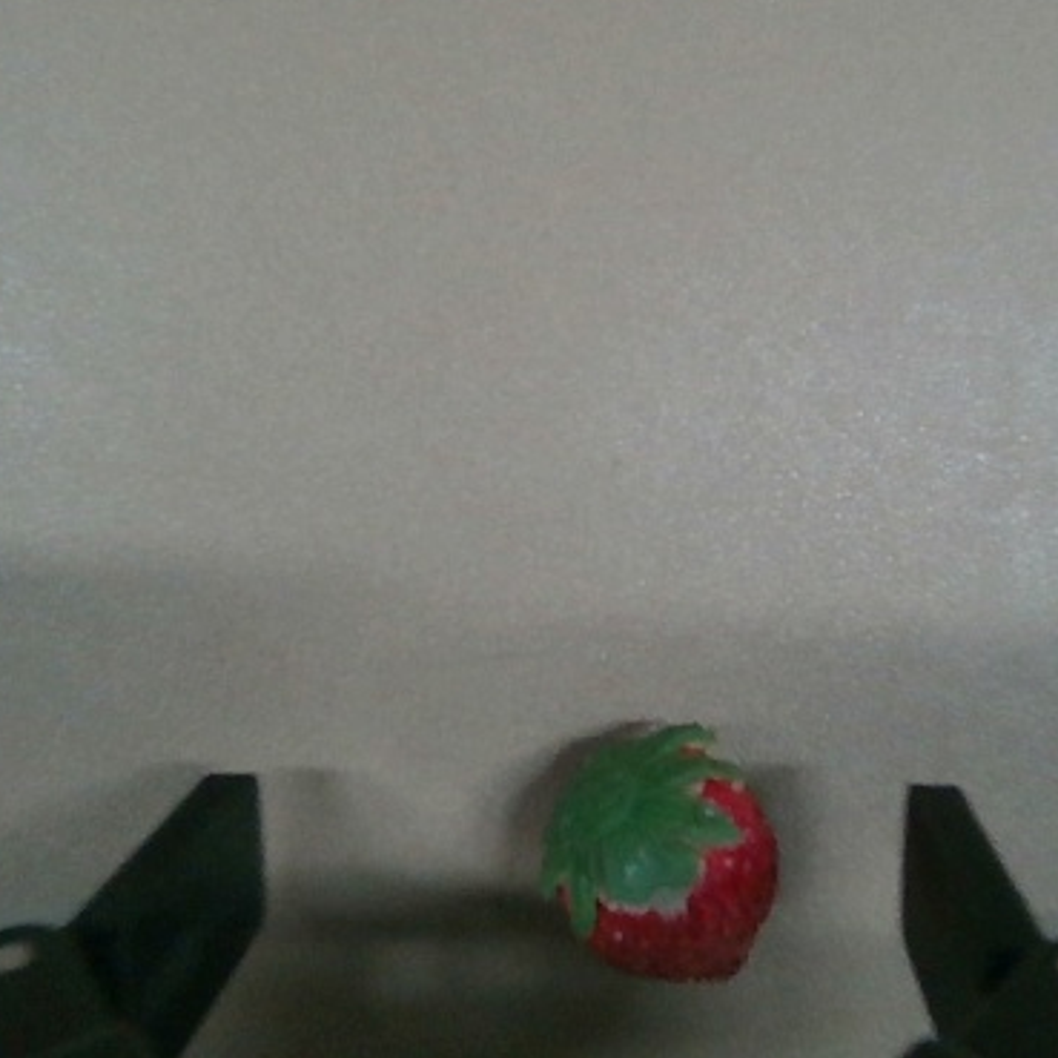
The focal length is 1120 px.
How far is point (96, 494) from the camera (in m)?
0.153
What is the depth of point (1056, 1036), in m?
0.095
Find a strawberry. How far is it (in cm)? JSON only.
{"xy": [660, 847], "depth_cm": 14.0}
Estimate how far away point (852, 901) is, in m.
0.169
